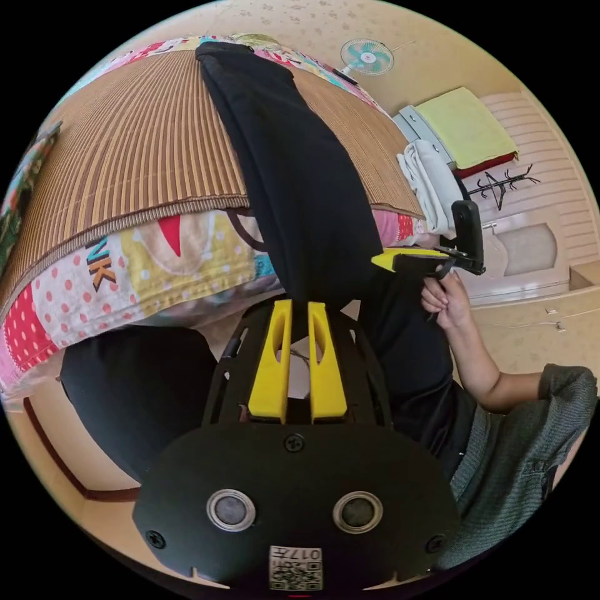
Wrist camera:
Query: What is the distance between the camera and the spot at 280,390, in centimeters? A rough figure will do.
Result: Approximately 7 cm.
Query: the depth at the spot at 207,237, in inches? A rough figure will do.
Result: 5 in.
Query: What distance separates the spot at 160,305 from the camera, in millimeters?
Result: The camera is 126 mm from the spot at 160,305.
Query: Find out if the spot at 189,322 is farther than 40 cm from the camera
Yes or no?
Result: No.
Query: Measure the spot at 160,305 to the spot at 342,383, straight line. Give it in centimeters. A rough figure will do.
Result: Estimated: 16 cm.
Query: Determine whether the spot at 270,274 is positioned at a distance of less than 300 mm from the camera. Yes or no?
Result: Yes.
